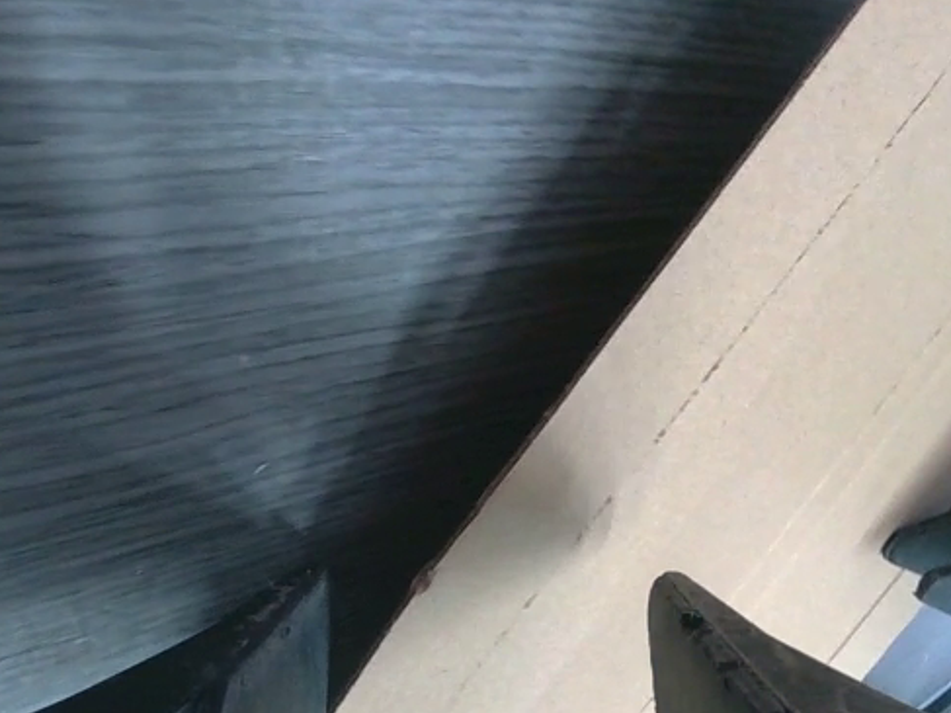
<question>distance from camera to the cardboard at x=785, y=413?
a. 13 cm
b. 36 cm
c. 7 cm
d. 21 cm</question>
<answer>d</answer>
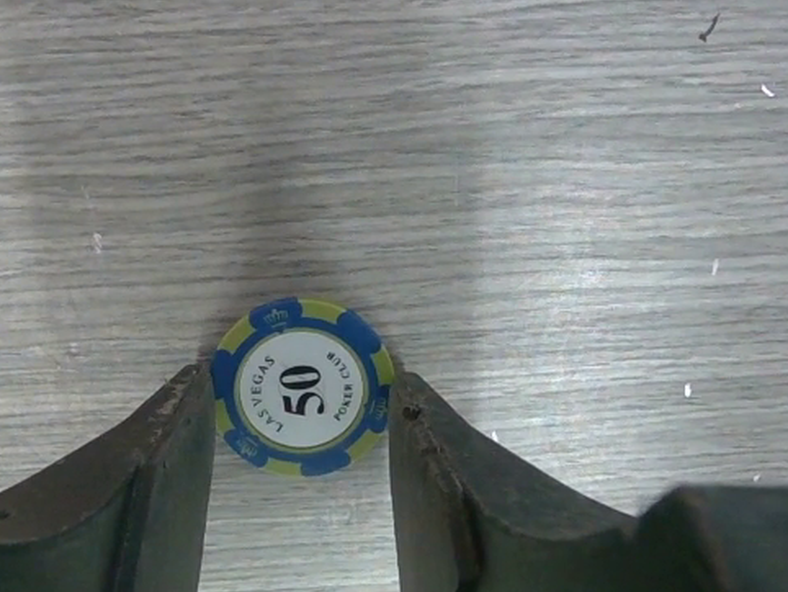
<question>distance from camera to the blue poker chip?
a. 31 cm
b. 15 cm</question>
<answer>b</answer>
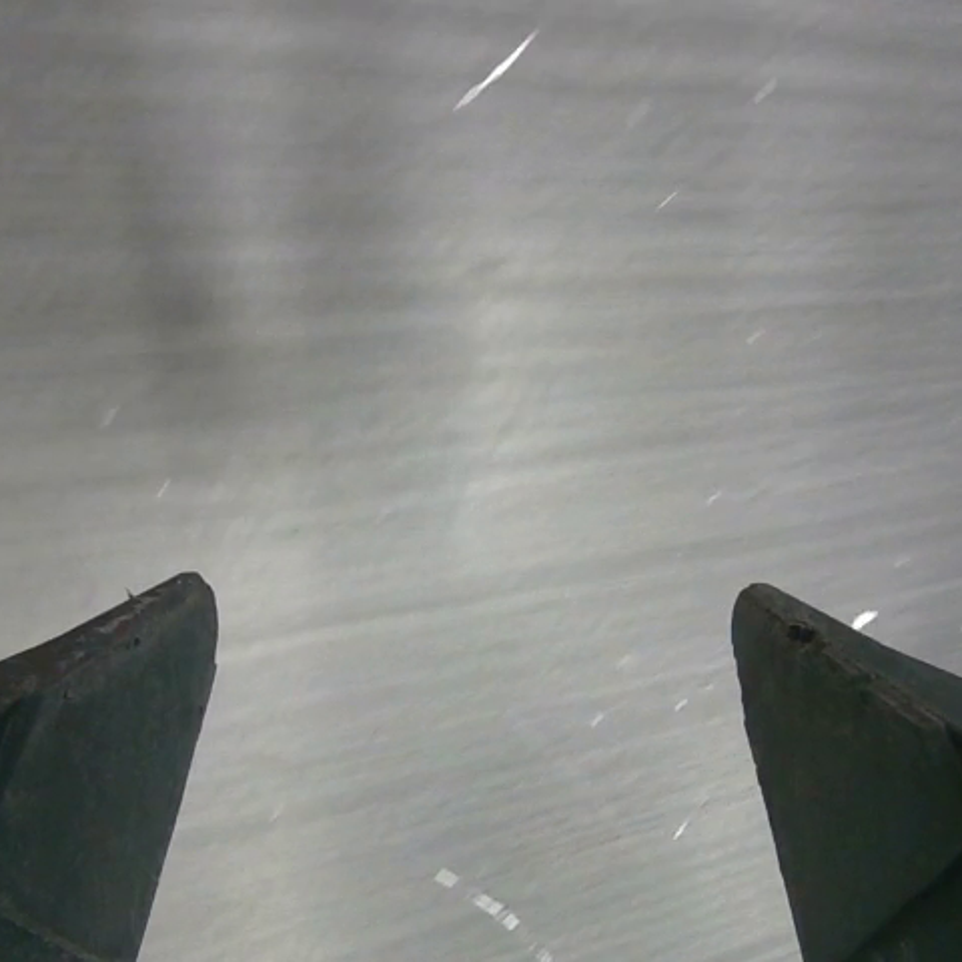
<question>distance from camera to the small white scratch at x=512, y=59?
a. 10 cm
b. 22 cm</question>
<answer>b</answer>
